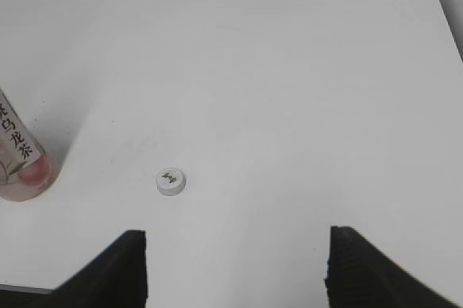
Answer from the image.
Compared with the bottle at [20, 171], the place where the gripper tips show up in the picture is lower.
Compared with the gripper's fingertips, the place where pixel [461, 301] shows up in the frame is lower.
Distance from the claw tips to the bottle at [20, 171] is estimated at 33.3 centimetres.
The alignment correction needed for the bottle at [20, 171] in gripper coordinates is 20.5 centimetres to the left and 7.8 centimetres down.
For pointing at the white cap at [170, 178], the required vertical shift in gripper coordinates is down.
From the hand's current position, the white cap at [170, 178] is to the left.
